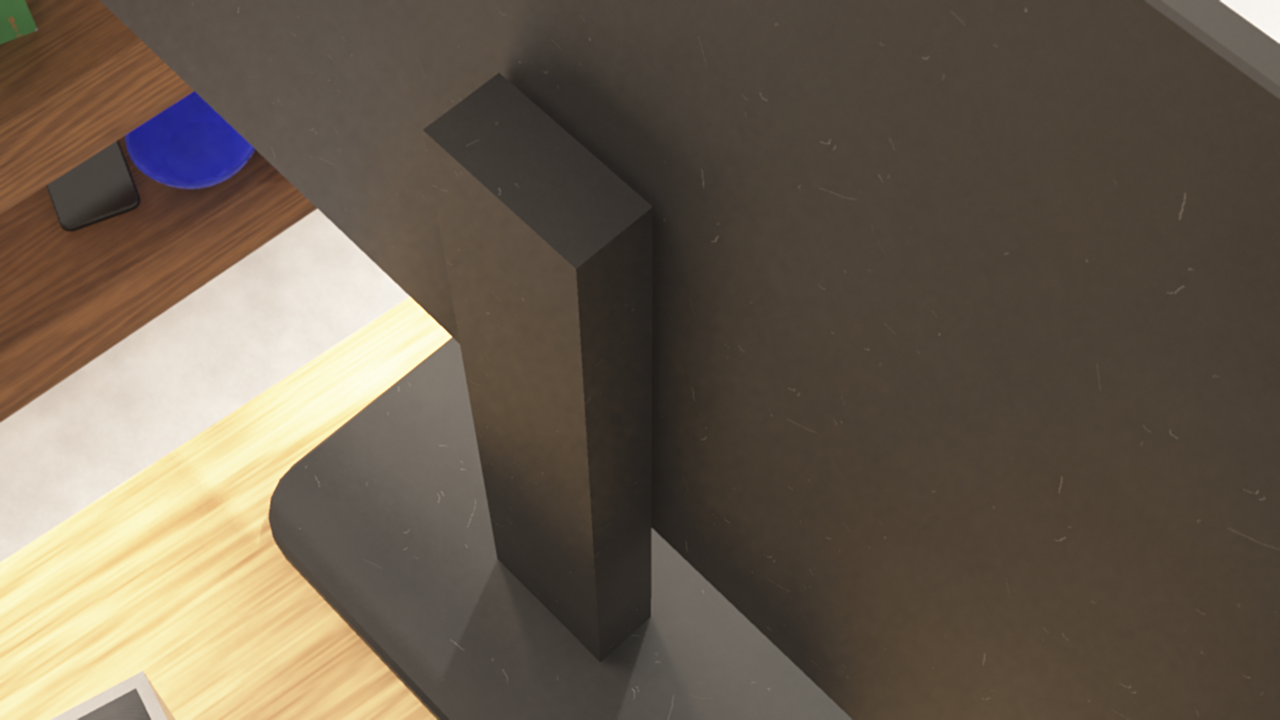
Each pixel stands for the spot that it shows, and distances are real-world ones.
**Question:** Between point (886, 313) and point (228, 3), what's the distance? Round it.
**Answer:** ~30 cm

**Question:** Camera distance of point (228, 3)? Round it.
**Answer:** The camera is 63 cm from point (228, 3).

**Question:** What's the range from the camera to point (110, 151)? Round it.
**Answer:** Around 184 cm.

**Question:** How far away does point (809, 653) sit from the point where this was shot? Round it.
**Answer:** Roughly 60 cm.

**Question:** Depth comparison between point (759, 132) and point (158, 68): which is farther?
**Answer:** Point (158, 68), I'd say.

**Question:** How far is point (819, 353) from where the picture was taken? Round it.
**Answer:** The depth is 45 cm.

